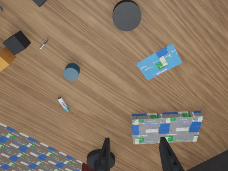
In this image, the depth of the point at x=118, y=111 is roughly 19.8 in.
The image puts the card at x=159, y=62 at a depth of 16.4 in.
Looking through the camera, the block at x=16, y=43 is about 14.3 in away.
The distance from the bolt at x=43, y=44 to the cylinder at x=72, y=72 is 3.1 in.
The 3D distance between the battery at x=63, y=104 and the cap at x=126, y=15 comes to 10.4 in.
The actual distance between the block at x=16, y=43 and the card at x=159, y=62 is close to 11.4 in.
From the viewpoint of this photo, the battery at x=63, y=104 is 18.7 in away.
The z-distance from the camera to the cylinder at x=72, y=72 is 16.1 in.
